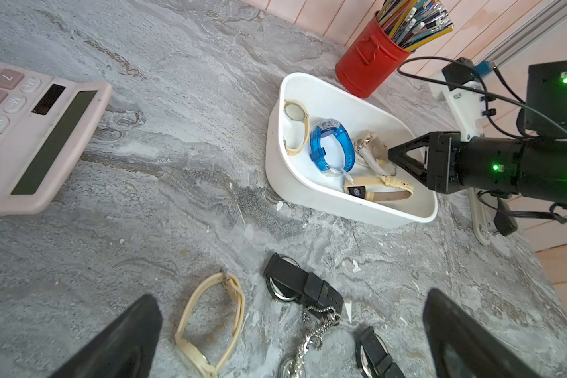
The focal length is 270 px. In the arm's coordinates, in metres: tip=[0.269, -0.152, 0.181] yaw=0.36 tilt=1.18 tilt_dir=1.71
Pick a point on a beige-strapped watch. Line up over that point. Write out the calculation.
Beige-strapped watch: at (190, 351)
Going straight down, the gripper lands at: (190, 340)
Offset right in the image ≈ -0.004 m
Offset up in the image ≈ -0.008 m
Image right, in the arm's axes = (cos(yaw), sin(yaw)) = (cos(0.36), sin(0.36)) = (0.936, 0.352)
Image up, in the arm's axes = (-sin(yaw), cos(yaw)) = (-0.352, 0.936)
Move = offset right × image right + offset up × image up = -0.004 × (0.936, 0.352) + (-0.008) × (-0.352, 0.936) = (-0.001, -0.009) m
Goal = tip + move = (0.269, -0.152) + (-0.001, -0.009) = (0.268, -0.161) m
Distance to move = √((-0.001)² + (-0.009)²) = 0.009 m
Lined up to begin with (within 0.02 m)? 0.009 < 0.02, so yes
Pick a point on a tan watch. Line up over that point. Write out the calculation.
Tan watch: at (360, 180)
Going straight down, the gripper lands at: (190, 340)
Offset right in the image ≈ 0.178 m
Offset up in the image ≈ 0.174 m
Image right, in the arm's axes = (cos(yaw), sin(yaw)) = (cos(0.36), sin(0.36)) = (0.936, 0.352)
Image up, in the arm's axes = (-sin(yaw), cos(yaw)) = (-0.352, 0.936)
Move = offset right × image right + offset up × image up = 0.178 × (0.936, 0.352) + 0.174 × (-0.352, 0.936) = (0.105, 0.226) m
Goal = tip + move = (0.269, -0.152) + (0.105, 0.226) = (0.374, 0.074) m
Distance to move = √(0.105² + 0.226²) = 0.249 m
Lined up to begin with (within 0.02 m)? 0.249 ≥ 0.02, so no
